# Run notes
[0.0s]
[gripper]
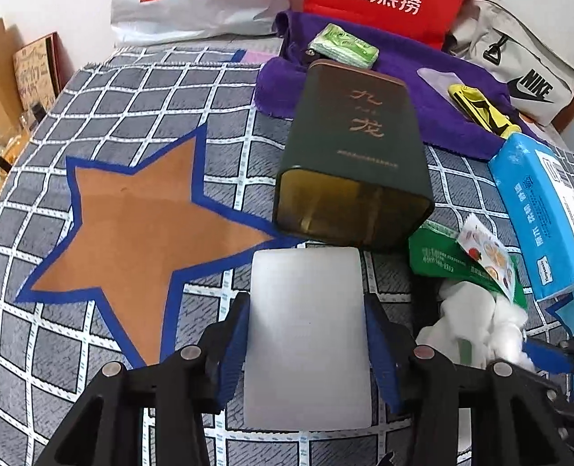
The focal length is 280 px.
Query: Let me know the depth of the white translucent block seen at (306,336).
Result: 4.3 inches
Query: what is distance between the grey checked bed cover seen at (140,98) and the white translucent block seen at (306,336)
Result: 10.3 inches
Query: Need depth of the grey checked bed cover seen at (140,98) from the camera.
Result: 8.8 inches
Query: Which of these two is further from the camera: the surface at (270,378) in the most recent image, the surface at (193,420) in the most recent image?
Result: The surface at (270,378) in the most recent image
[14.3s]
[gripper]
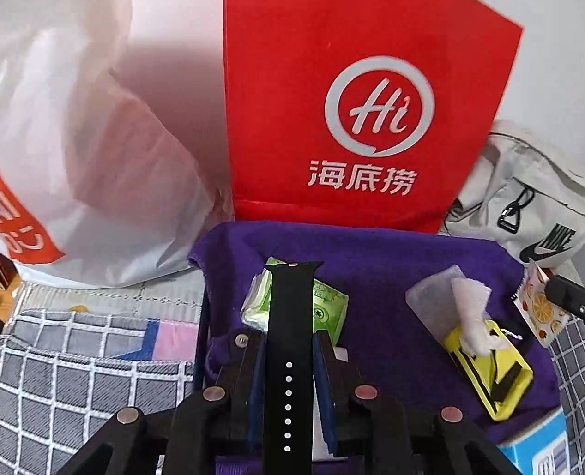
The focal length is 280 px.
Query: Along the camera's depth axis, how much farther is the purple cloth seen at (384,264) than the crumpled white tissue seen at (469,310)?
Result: 2.7 inches
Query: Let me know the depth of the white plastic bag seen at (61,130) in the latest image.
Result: 4.0 inches
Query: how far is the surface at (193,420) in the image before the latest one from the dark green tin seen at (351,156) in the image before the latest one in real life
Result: 4.8 inches
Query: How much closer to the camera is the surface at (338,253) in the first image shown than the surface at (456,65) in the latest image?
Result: 1.4 inches
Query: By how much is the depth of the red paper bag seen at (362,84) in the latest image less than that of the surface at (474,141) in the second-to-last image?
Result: 1.6 inches
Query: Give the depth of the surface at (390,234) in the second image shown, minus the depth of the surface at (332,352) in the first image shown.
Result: 6.6 inches
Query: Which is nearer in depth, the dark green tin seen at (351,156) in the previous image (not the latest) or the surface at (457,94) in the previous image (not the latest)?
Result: The dark green tin seen at (351,156) in the previous image (not the latest)
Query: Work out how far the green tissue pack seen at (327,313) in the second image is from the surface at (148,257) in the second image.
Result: 6.1 inches
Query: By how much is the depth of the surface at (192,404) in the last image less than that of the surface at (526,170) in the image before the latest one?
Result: 4.3 inches
